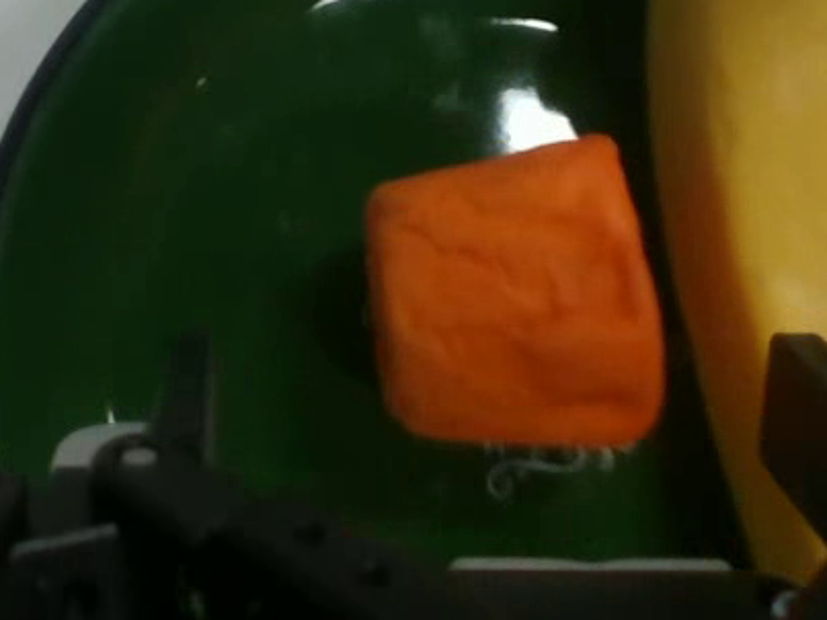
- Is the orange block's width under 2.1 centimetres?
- No.
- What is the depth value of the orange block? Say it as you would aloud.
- Twenty-two centimetres.
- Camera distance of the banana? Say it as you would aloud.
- Twenty-four centimetres.
